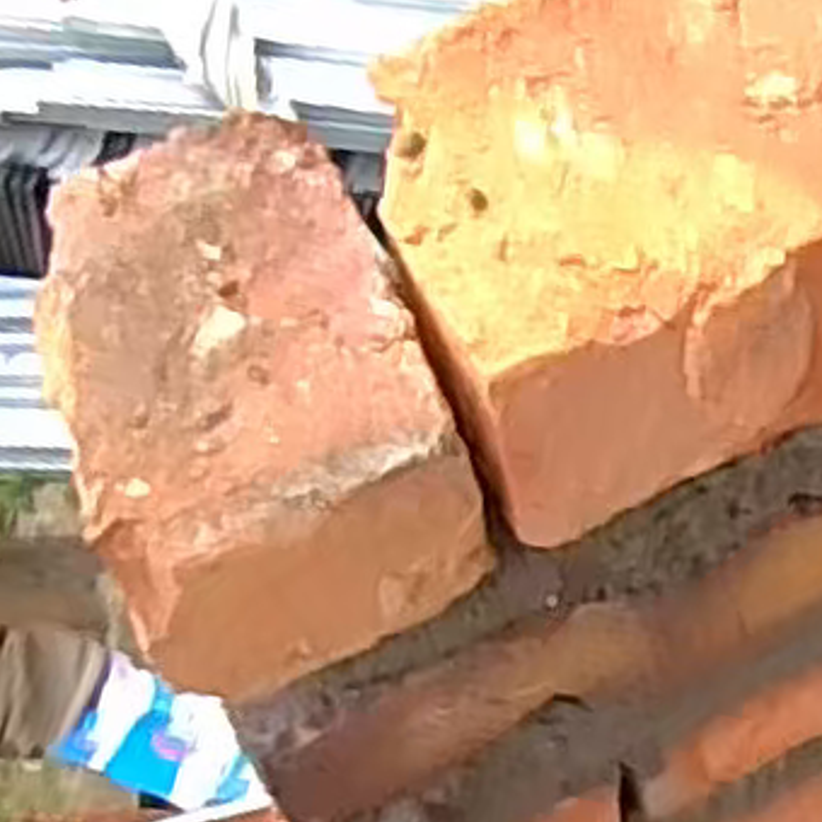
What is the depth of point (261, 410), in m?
0.22
